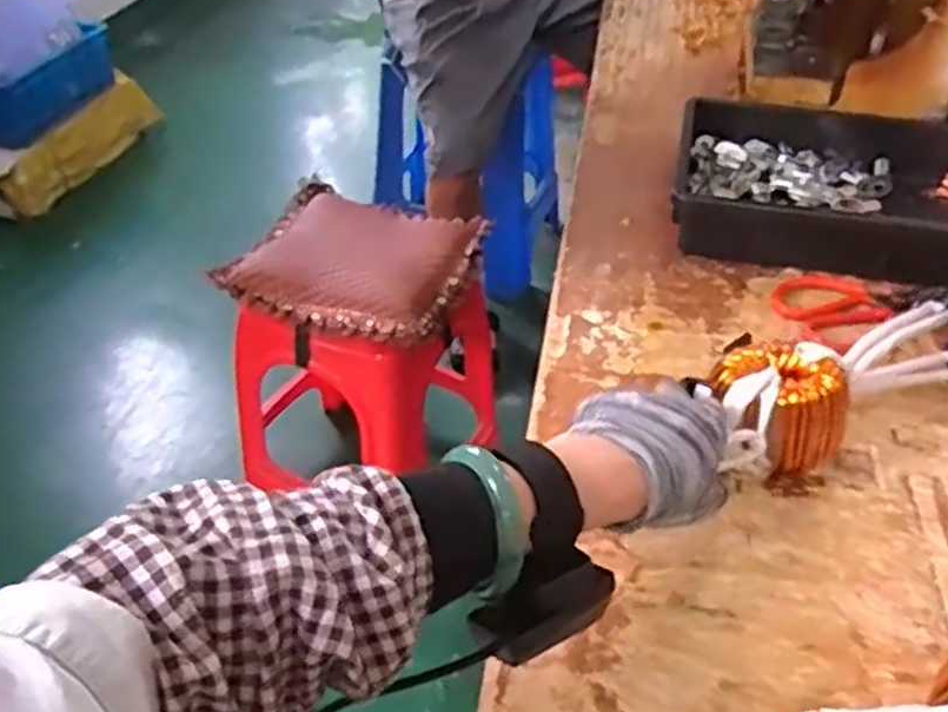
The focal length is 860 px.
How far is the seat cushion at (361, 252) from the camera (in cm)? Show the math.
Edge pixels: (211, 271), (442, 325)
Actual size: about 34.3 cm
Apparent size = sqrt((442 - 211)^2 + (325 - 271)^2) = 237 px
Distance from the camera = focal length * actual size / apparent size = 860 * 34.3 / 237 = 124.5 cm
